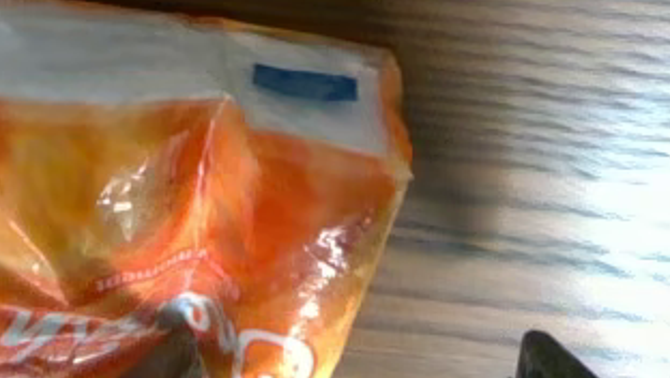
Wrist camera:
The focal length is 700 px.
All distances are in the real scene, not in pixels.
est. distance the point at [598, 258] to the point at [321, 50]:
2.1 inches
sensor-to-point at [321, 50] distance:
3.3 inches
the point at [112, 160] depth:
2.8 inches
